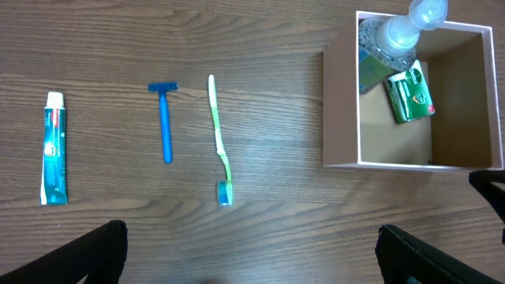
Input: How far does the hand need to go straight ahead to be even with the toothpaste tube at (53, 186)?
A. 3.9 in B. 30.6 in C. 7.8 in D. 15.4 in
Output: C.
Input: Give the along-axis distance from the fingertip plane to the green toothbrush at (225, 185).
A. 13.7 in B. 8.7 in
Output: B.
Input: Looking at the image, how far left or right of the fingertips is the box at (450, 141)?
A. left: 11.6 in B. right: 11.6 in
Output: B.
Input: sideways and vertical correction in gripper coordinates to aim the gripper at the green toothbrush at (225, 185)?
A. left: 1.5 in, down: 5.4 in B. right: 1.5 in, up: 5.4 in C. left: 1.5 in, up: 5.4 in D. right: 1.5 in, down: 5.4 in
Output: A.
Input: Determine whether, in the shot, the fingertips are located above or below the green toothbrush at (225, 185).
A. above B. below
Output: B.
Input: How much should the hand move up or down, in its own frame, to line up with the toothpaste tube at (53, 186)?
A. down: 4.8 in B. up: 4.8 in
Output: A.
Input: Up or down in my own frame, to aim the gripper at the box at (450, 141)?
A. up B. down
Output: B.
